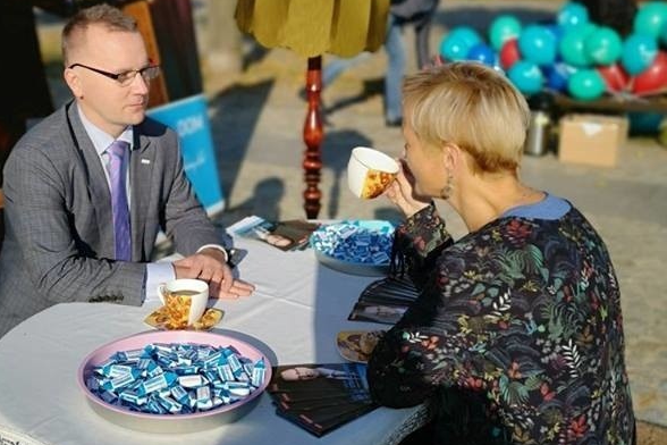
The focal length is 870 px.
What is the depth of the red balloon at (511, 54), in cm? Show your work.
Edges: (508, 39), (508, 70)
Actual size ≈ 33.2 cm
Size in pixels = 70 - 39 = 31 px
Depth = focal length · actual size / size in pixels = 870 · 33.2 / 31 = 931.7 cm
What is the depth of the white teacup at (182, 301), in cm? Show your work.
Edges: (159, 308), (207, 308)
Actual size ≈ 13.5 cm
Size in pixels = 207 - 159 = 48 px
Depth = focal length · actual size / size in pixels = 870 · 13.5 / 48 = 244.7 cm
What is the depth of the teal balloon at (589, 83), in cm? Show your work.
Edges: (567, 85), (605, 85)
Actual size ≈ 37.1 cm
Size in pixels = 605 - 567 = 38 px
Depth = focal length · actual size / size in pixels = 870 · 37.1 / 38 = 849.4 cm
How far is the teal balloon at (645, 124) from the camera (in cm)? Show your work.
Edges: (627, 117), (666, 117)
Actual size ≈ 42.6 cm
Size in pixels = 666 - 627 = 39 px
Depth = focal length · actual size / size in pixels = 870 · 42.6 / 39 = 950.3 cm
